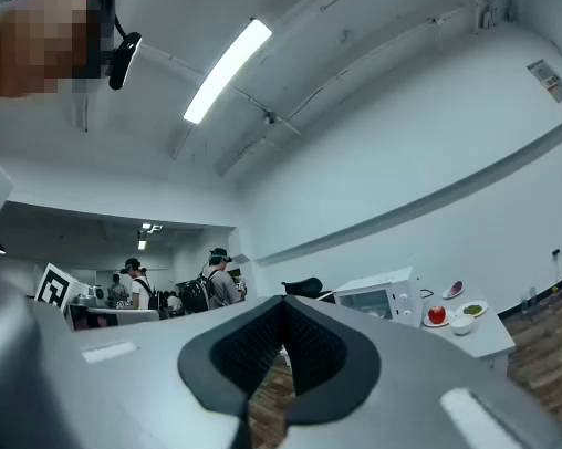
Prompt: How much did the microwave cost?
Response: The photo doesn't show its price, so I can't tell.

Prompt: Work out how far the microwave at [382, 294] is from the camera's viewpoint. I need it in m. Answer in a sentence.
Response: The camera sees the microwave at [382, 294] at a depth of 0.91 m.

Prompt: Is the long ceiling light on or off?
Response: The long ceiling light is on.

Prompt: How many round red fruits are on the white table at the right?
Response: There is one round red fruit on the table.

